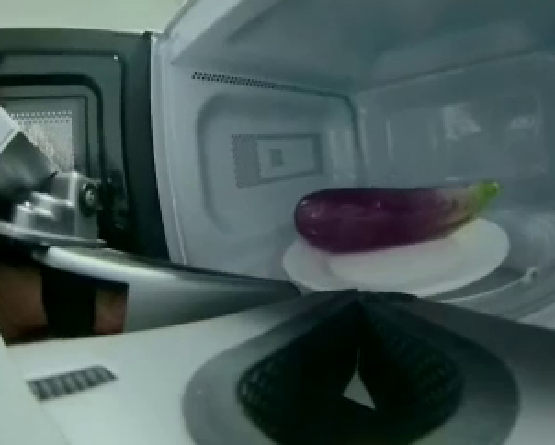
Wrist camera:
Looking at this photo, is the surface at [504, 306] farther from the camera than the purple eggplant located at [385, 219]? No
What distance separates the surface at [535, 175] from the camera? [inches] About 8.4 inches
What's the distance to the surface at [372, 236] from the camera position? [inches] About 7.1 inches
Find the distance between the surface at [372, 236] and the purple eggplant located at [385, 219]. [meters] About 0.014 meters
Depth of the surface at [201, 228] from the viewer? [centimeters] About 23.9 centimeters
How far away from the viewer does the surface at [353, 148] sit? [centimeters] About 36.8 centimeters
